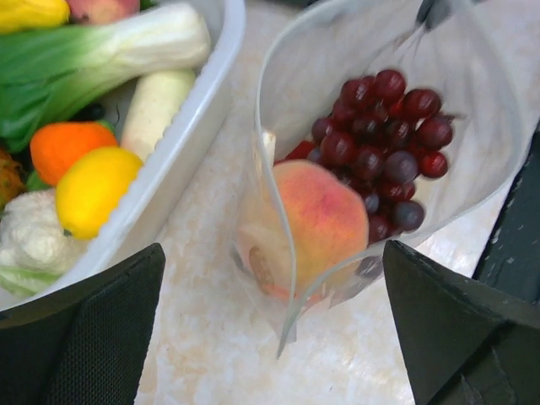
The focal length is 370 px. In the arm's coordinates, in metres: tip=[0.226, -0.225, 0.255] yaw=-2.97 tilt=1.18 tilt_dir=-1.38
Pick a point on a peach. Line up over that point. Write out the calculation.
Peach: pixel (326, 211)
Spot straight below the gripper: (278, 265)
Error right in the picture: about 0.026 m
Error up in the picture: about 0.030 m
Picture right, in the arm's axes = (cos(yaw), sin(yaw)) = (cos(-2.97), sin(-2.97)) = (-0.985, -0.171)
Picture up, in the arm's axes = (-sin(yaw), cos(yaw)) = (0.171, -0.985)
Move = error right * picture right + error up * picture up = 0.026 * (-0.985, -0.171) + 0.030 * (0.171, -0.985) = (-0.020, -0.034) m
Goal = tip + move = (0.226, -0.225) + (-0.020, -0.034) = (0.206, -0.259) m
Length of the move = sqrt((-0.020)^2 + (-0.034)^2) = 0.039 m
Lined up before moving (within 0.02 m)? 0.039 >= 0.02, so no
